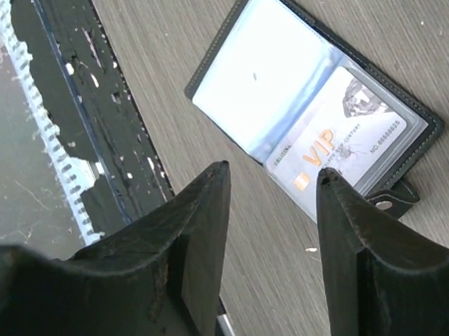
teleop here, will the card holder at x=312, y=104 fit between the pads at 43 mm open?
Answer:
No.
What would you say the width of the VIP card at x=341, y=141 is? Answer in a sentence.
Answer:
My estimate is 53 mm.
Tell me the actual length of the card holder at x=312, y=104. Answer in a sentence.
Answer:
I'd guess 158 mm.
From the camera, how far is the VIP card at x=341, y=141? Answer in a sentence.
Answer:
Its depth is about 263 mm.
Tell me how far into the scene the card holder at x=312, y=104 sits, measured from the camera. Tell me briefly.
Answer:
Roughly 270 mm.
